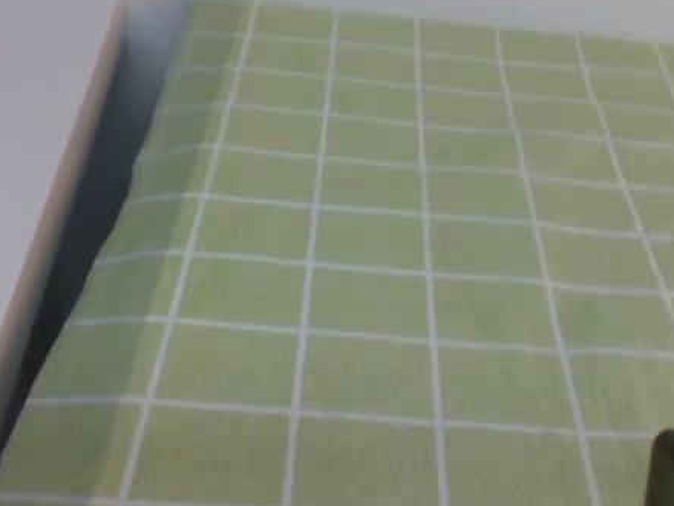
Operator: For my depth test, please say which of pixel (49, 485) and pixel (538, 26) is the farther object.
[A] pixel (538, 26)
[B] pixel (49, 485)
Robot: [A] pixel (538, 26)
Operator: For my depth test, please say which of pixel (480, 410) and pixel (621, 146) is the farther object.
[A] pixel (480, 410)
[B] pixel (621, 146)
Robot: [B] pixel (621, 146)
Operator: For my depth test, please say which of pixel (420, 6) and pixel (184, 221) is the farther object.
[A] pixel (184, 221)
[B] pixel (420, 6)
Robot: [B] pixel (420, 6)
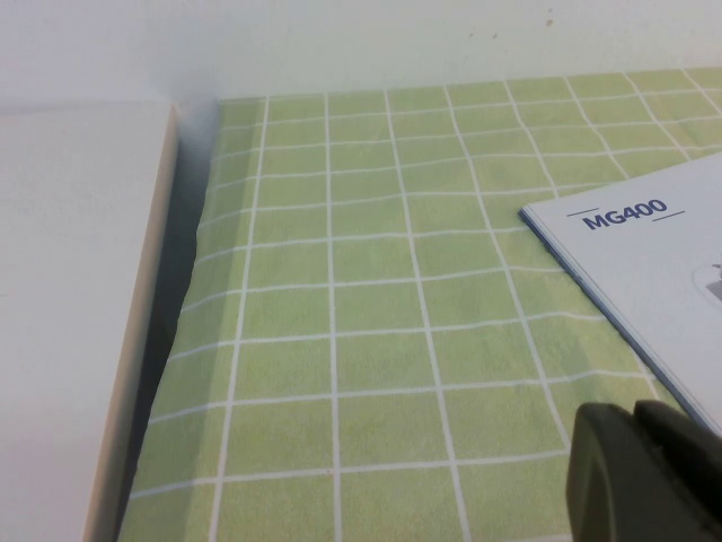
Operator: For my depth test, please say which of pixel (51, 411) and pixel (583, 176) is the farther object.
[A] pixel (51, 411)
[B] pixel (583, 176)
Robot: [B] pixel (583, 176)
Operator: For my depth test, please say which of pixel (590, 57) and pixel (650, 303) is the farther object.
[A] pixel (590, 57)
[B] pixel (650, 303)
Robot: [A] pixel (590, 57)
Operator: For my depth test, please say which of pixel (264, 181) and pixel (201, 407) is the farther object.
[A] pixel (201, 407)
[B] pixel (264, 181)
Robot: [B] pixel (264, 181)
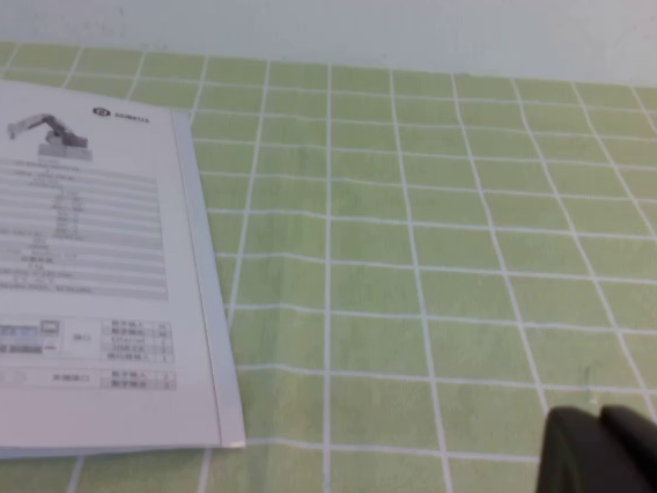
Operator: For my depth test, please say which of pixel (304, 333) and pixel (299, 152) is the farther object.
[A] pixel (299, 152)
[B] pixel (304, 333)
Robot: [A] pixel (299, 152)
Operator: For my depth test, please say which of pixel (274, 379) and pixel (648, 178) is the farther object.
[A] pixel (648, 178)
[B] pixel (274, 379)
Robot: [A] pixel (648, 178)
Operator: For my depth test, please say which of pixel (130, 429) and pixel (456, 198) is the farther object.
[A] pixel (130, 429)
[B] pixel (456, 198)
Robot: [B] pixel (456, 198)
